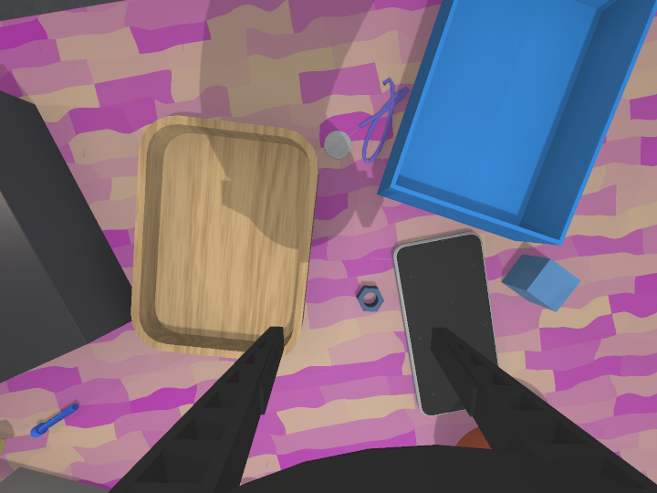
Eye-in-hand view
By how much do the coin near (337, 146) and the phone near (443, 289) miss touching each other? ~3 in
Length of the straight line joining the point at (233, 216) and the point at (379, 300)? ~5 in
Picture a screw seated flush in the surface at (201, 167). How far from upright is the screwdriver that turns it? ~0°
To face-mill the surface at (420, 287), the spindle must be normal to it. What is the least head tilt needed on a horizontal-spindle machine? ~90°
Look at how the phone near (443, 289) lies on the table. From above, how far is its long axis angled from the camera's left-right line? ~79°
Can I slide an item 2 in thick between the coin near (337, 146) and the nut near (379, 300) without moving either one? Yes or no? yes
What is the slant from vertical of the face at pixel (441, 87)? ~90°
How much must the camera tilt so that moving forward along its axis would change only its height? ~5°
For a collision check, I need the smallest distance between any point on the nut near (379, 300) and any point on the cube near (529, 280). ~4 in
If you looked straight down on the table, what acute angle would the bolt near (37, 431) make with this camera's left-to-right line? ~33°
